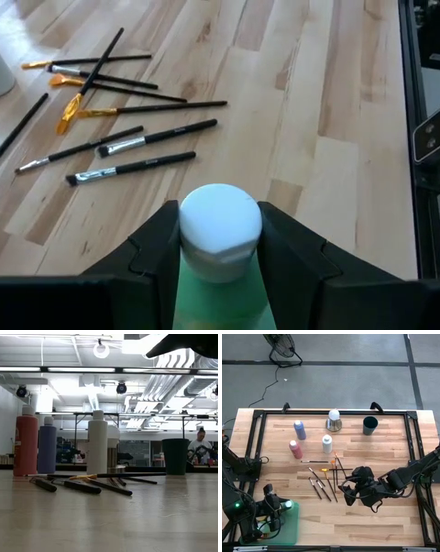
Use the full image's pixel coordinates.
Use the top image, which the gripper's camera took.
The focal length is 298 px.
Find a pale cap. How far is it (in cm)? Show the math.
Pixel: (219, 252)
Opposite edges: (220, 183), (220, 282)
Span in pixels = 282 - 183 = 99 px
Real span: about 3.2 cm
Depth = focal length * real span / span in pixels = 298 * 3.2 / 99 = 9.6 cm
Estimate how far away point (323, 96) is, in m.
0.356
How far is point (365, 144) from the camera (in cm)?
31.9
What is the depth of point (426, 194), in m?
0.284
